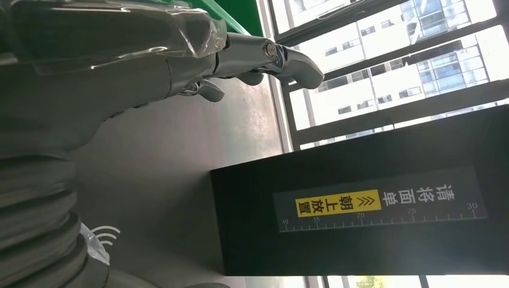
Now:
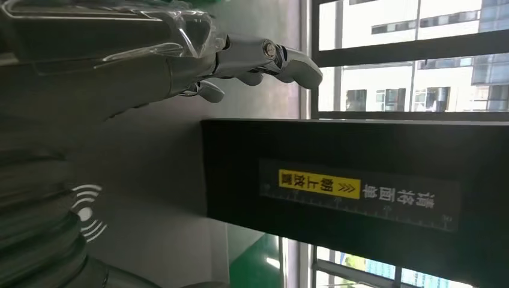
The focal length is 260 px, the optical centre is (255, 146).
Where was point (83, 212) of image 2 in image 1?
[101, 256]
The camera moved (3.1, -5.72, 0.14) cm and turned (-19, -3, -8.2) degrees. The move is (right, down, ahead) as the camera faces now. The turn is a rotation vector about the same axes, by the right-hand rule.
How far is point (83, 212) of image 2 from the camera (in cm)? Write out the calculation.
Same point in image 1: (101, 256)
Lens distortion: small
With the camera's turn undone = (101, 256) rotated by (19, 3, 8.2) degrees = (121, 143)
Disparity in y = 143 - 212 = -69 px
Pixels from centre = 143 - 146 = -3 px
Depth = (focal length * move down - pixels from centre * move ahead) / disparity = (260 * (-5.72) - (-3) * 0.14) / (-69) = (-1487.2 - (-0.42)) / (-69) = -1486.78 / (-69) = 21.5 cm
